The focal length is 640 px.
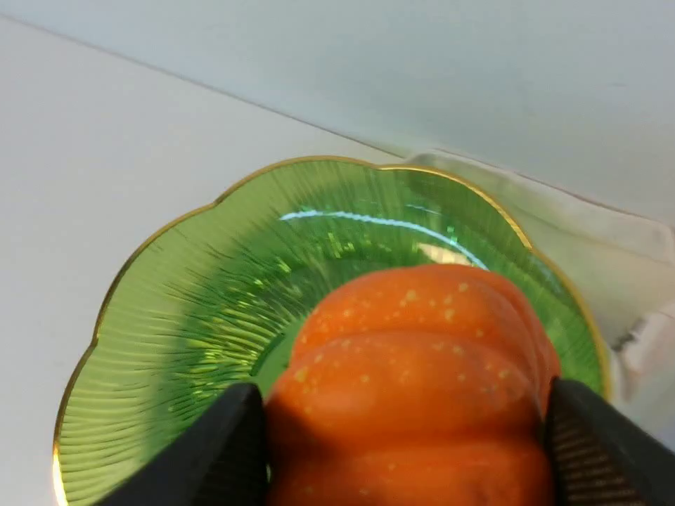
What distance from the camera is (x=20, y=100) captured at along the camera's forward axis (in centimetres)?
44.9

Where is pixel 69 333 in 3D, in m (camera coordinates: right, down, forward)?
(-0.147, 0.044, 0.360)

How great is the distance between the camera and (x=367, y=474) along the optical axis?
0.093 metres

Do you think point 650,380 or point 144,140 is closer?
point 650,380

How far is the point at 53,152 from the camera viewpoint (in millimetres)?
423

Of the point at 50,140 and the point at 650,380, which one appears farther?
the point at 50,140

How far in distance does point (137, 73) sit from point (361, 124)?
16.9cm

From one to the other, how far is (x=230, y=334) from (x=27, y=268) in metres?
0.138

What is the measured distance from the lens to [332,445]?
3.85 inches

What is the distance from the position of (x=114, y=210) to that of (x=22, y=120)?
109 millimetres

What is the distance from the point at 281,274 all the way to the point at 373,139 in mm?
105

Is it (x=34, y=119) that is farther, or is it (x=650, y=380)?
(x=34, y=119)

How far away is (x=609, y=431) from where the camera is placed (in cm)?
9.4

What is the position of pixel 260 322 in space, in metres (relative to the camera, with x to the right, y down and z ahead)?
(-0.041, 0.037, 0.342)

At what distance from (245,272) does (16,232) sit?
159 millimetres

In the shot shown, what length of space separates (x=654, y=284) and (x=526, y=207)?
0.078 m

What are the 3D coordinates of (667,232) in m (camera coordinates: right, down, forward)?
(0.174, -0.011, 0.328)

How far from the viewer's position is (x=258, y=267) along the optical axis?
1.111 ft

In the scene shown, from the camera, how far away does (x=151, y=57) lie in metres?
0.430

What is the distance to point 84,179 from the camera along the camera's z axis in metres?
0.409

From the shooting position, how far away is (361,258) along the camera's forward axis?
334mm
